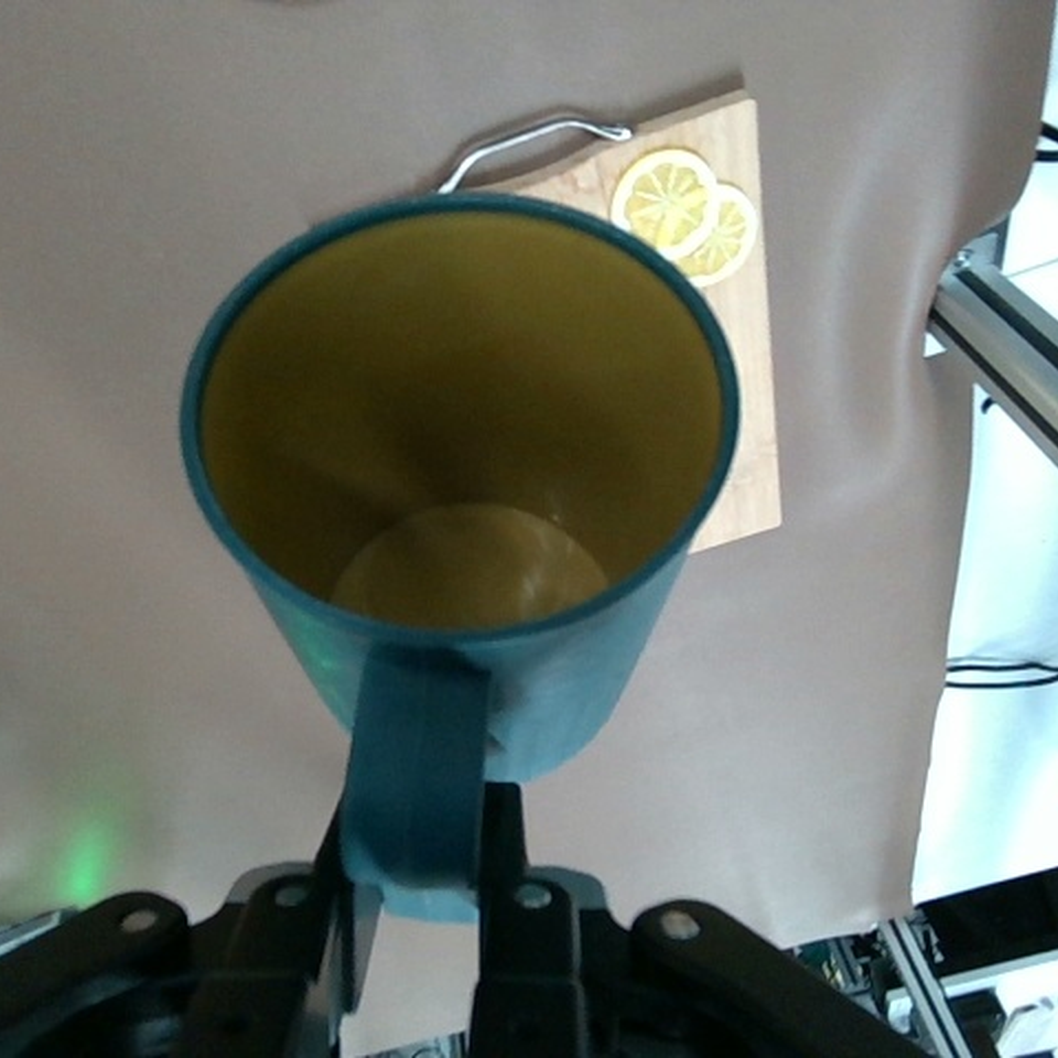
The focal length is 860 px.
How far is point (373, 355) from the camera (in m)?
0.164
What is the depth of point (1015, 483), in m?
0.698
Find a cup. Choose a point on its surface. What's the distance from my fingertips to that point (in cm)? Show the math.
Where the fingertips would meet: pixel (431, 861), depth ≈ 16.4 cm
Cup: pixel (461, 417), depth ≈ 18.7 cm
Forward = object depth - fingertip depth = 18.7 - 16.4 = 2.3 cm
Right of the fingertips ≈ 0.5 cm
Down from the fingertips ≈ -8.9 cm
Total distance = √(forward² + right² + down²) = √(2.3² + 0.5² + (-8.9)²) = 9.2 cm
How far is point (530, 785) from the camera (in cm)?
91.6
